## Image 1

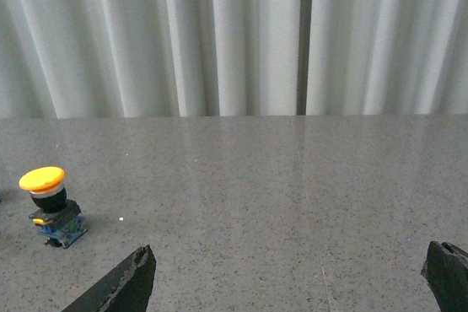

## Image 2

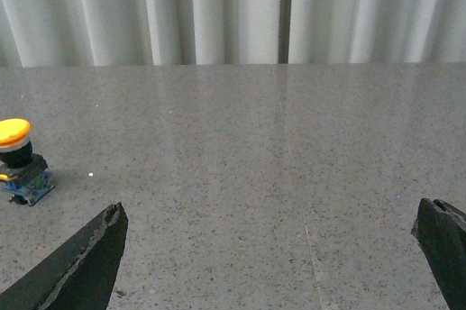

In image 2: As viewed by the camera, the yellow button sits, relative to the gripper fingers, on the left.
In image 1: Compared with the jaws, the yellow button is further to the left in the image.
